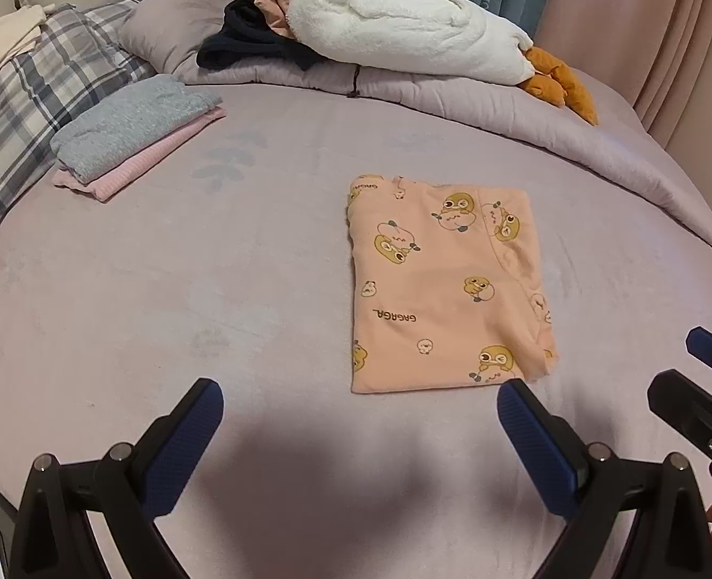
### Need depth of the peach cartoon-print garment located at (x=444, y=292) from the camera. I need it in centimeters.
29.3 cm

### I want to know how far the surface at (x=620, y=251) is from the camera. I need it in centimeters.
37.4 cm

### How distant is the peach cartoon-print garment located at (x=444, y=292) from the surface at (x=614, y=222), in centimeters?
38.4 cm

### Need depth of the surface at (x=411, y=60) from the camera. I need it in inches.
17.7 in

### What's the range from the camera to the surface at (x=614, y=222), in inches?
16.4 in

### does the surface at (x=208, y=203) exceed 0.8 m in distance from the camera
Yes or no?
no

